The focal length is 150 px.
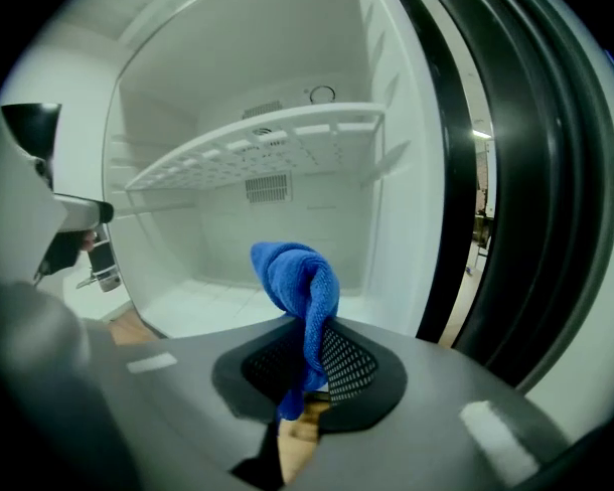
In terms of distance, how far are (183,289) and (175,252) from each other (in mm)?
77

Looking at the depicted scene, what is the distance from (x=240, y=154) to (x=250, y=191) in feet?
0.496

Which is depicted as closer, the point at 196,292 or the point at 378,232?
the point at 378,232

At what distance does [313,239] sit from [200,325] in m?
0.234

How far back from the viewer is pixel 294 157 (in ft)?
0.577

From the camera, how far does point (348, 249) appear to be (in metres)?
0.275

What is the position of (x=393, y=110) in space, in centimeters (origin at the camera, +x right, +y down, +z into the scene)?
(5.0, -8.1, 6.4)

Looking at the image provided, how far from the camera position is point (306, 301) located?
98mm

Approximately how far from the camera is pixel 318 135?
113 millimetres

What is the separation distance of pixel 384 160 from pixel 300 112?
2.68 inches

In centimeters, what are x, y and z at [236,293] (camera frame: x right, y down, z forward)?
(-12.8, 8.7, 25.7)

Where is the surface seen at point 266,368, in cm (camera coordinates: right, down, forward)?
(-2.1, 6.2, 6.4)

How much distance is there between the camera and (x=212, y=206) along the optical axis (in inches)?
12.48

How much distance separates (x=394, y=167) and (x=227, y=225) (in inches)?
13.24

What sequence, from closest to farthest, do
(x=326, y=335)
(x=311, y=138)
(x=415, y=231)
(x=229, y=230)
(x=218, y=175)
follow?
(x=415, y=231), (x=326, y=335), (x=311, y=138), (x=218, y=175), (x=229, y=230)

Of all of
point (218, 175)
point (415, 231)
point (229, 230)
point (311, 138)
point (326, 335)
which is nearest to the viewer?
point (415, 231)

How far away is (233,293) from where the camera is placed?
256mm

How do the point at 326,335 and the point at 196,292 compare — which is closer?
the point at 326,335

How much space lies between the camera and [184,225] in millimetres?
279

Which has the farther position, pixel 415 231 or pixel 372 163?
pixel 372 163

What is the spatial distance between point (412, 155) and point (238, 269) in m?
0.374

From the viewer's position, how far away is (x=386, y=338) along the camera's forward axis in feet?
0.218

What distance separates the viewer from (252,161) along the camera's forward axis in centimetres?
17.9
